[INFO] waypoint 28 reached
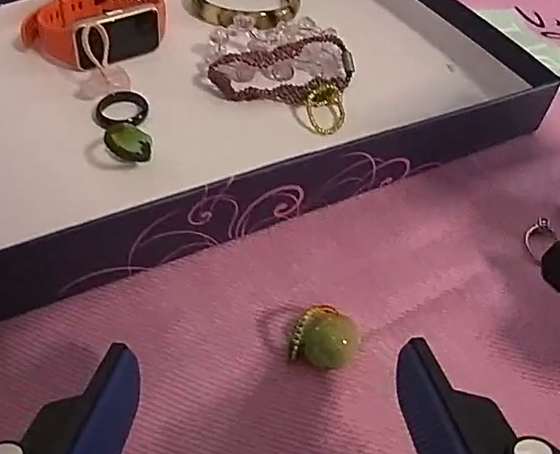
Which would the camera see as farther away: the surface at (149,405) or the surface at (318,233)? the surface at (318,233)
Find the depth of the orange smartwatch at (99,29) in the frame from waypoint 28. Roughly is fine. 21 cm
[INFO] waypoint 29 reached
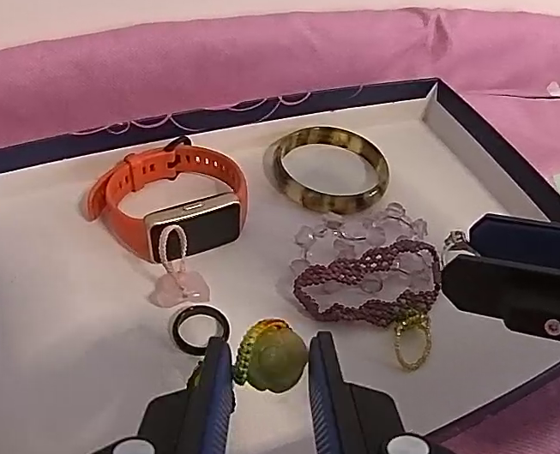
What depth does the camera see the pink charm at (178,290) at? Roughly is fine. 21 cm
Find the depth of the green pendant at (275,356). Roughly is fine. 12 cm
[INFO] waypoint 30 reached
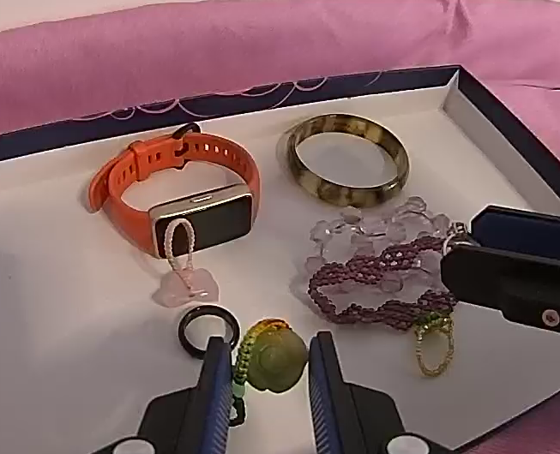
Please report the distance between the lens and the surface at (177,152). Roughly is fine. 24 cm
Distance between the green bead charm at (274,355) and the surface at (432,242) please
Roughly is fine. 12 cm
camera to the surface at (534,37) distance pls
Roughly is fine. 38 cm
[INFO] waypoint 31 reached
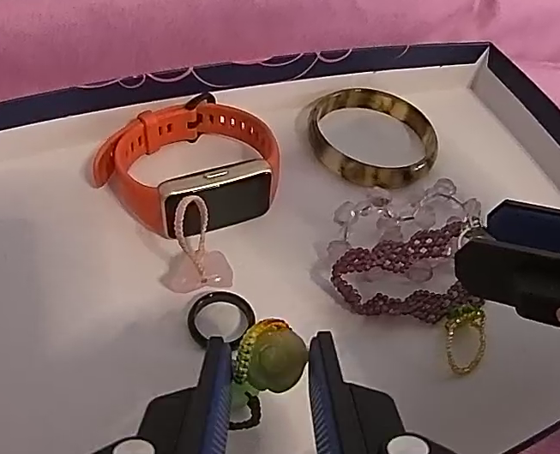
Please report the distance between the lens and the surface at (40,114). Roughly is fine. 20 cm
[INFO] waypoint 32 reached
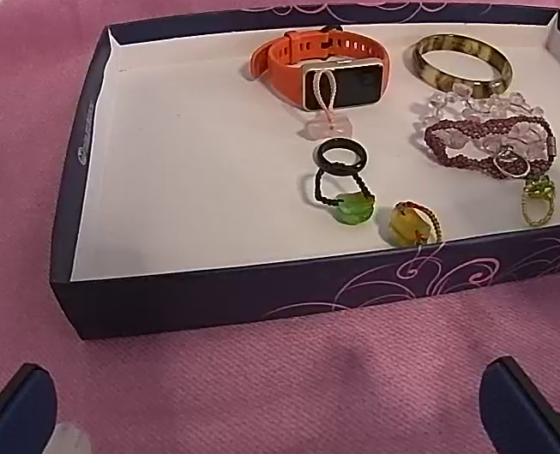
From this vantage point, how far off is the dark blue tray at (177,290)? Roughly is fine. 16 cm
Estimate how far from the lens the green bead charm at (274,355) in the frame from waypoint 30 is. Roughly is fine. 12 cm
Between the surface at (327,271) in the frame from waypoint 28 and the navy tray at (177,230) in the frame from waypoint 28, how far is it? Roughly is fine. 5 cm
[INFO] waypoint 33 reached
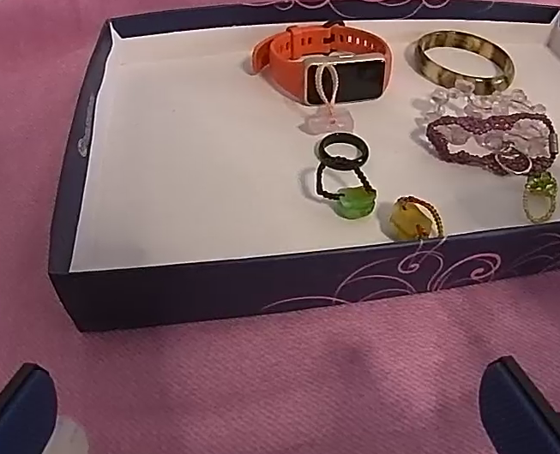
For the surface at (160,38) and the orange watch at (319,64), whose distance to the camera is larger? the surface at (160,38)
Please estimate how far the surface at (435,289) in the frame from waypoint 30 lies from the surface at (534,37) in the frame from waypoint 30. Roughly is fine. 29 cm
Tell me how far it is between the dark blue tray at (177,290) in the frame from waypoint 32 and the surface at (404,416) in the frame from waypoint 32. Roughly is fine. 8 cm
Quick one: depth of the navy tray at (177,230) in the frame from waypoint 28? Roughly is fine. 15 cm
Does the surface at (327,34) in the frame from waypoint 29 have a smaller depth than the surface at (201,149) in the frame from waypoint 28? no
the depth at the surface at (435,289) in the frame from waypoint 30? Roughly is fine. 21 cm
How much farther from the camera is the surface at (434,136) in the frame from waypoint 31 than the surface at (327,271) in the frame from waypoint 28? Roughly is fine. 7 cm
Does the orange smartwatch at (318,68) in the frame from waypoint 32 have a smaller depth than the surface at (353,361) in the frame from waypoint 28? no
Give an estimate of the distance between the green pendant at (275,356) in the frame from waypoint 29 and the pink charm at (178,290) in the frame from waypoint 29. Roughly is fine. 10 cm
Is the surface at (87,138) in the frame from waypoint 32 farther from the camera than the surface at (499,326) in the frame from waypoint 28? yes
